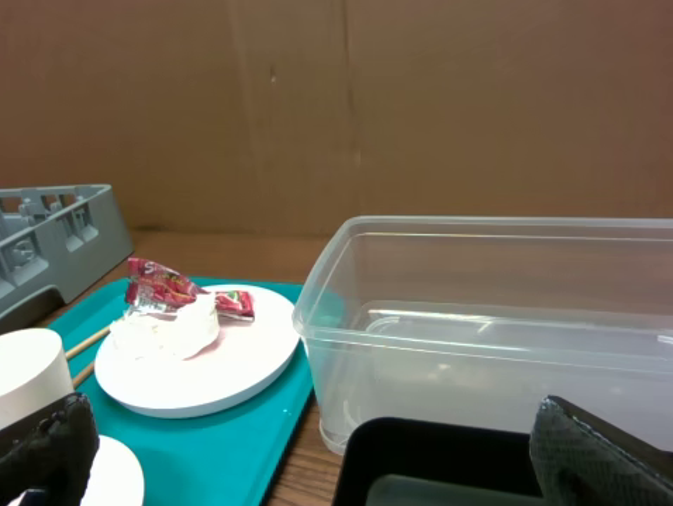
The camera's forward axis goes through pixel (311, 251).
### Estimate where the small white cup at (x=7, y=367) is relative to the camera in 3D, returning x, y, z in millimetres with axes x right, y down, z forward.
(-212, 81, 316)

